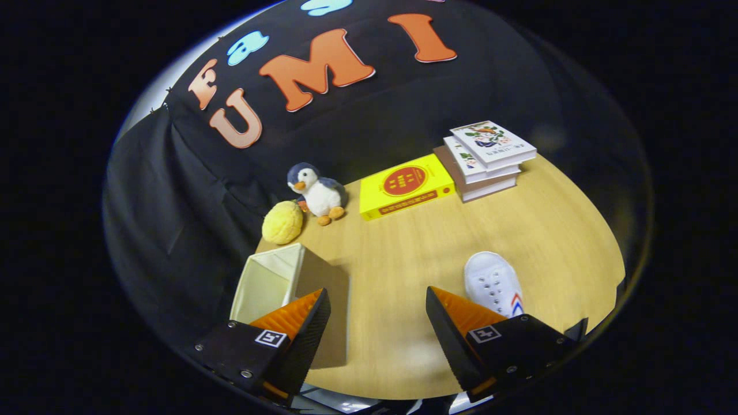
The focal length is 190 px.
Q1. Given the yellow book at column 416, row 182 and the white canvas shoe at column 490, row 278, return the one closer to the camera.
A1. The white canvas shoe

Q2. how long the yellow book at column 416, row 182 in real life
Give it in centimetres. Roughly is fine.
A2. 26 cm

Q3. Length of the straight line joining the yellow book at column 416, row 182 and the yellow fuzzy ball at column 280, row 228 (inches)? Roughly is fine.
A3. 18 in

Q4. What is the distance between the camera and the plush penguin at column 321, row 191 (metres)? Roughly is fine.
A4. 0.55 m

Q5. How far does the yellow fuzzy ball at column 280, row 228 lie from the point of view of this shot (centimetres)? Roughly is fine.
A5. 56 cm

